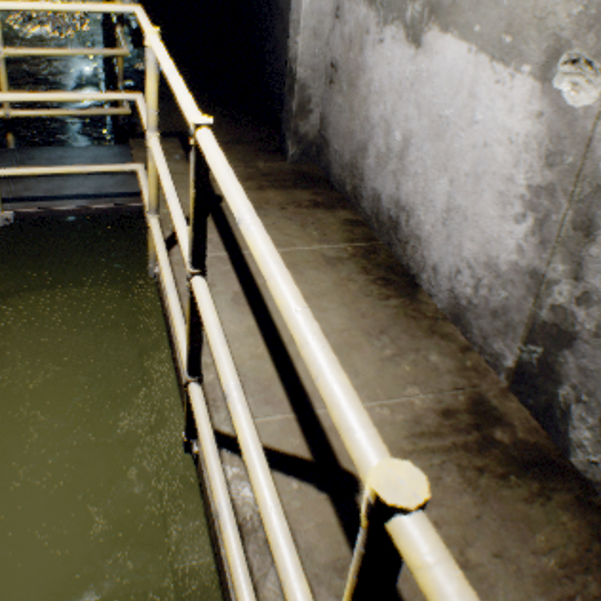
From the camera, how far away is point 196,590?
282 centimetres

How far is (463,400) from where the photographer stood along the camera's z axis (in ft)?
9.02

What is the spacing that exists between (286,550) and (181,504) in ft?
6.77

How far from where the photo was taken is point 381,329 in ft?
10.1

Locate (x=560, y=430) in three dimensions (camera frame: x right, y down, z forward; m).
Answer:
(1.00, 0.49, 2.58)

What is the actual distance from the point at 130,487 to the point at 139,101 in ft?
7.01

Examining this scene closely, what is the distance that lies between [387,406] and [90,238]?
142 inches

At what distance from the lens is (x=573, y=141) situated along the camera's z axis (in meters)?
2.26

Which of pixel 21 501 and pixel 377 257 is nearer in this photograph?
pixel 21 501

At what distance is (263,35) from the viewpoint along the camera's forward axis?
18.4 feet

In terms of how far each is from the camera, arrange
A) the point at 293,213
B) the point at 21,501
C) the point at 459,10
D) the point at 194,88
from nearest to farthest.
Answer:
the point at 459,10 < the point at 21,501 < the point at 293,213 < the point at 194,88

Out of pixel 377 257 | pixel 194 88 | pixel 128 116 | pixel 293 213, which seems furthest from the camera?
pixel 194 88

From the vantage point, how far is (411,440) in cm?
252

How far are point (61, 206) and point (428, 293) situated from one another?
232 cm

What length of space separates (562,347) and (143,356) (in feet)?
8.28

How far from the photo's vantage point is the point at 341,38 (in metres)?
3.98

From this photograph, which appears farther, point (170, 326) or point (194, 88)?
point (194, 88)

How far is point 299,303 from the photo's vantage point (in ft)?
3.39

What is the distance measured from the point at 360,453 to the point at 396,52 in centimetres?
302

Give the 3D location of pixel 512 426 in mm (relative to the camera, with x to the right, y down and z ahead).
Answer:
(845, 491, 2661)

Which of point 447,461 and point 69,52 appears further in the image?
point 69,52

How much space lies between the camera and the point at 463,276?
3048 mm

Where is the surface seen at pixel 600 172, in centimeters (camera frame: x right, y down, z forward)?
(102, -46, 218)
